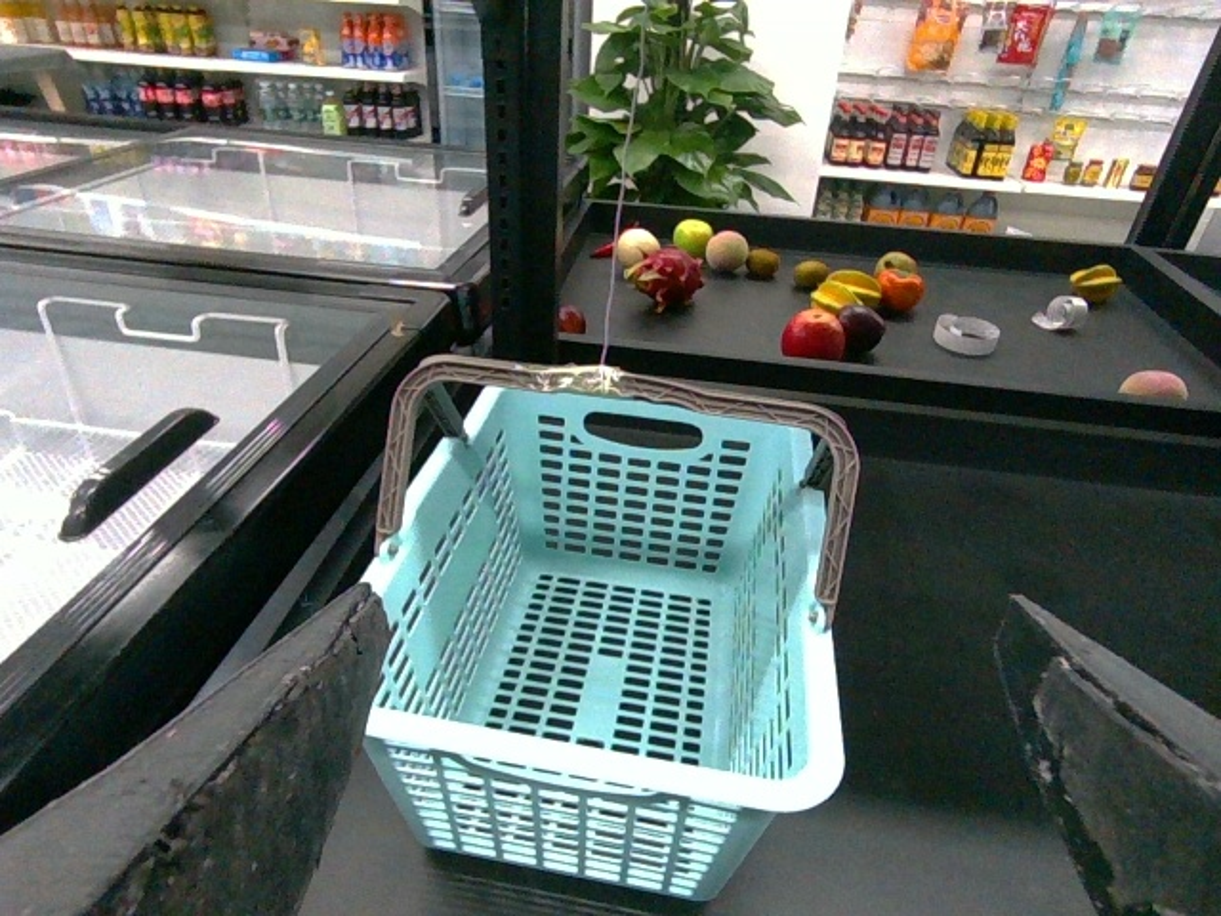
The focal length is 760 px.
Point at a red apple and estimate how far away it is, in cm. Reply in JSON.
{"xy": [811, 334], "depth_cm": 118.2}
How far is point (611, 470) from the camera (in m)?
0.731
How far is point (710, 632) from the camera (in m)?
0.715
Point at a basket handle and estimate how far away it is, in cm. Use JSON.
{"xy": [575, 380], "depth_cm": 46.1}
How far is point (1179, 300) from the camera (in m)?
1.431
